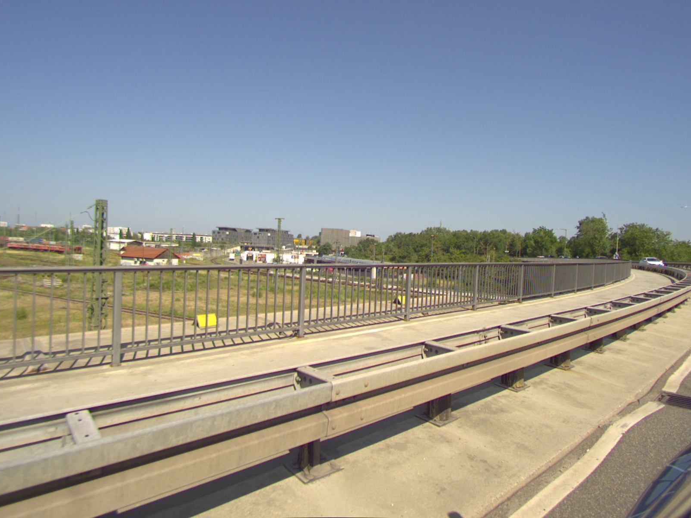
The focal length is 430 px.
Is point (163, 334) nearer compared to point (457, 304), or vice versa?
point (457, 304)

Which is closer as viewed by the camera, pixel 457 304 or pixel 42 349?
pixel 457 304

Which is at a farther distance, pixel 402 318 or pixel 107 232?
pixel 107 232

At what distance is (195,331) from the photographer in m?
44.2

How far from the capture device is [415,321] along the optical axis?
757 cm

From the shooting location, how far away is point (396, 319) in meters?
7.58

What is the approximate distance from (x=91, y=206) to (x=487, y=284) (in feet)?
58.3

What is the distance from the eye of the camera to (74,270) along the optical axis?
4026mm

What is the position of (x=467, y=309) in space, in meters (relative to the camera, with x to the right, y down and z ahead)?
(2.61, 1.04, 9.22)

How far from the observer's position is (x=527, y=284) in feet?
36.3

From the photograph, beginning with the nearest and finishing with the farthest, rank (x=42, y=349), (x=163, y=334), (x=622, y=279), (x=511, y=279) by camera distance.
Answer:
(x=511, y=279), (x=622, y=279), (x=42, y=349), (x=163, y=334)

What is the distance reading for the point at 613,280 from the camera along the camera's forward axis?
61.6 feet

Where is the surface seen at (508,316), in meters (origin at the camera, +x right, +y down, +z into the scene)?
(3.29, 1.11, 8.69)

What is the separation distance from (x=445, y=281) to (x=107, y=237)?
1754 centimetres

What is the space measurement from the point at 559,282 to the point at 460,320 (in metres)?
6.58

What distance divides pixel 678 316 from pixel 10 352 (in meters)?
42.2

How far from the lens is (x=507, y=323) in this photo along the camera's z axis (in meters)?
7.82

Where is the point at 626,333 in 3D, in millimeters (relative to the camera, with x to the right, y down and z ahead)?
(4630, 1193, 7192)

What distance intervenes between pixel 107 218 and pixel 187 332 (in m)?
26.0

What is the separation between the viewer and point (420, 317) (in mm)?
7949

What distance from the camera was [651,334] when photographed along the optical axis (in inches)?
303

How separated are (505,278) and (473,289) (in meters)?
1.50

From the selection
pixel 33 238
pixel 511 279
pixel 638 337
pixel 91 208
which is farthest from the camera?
pixel 91 208
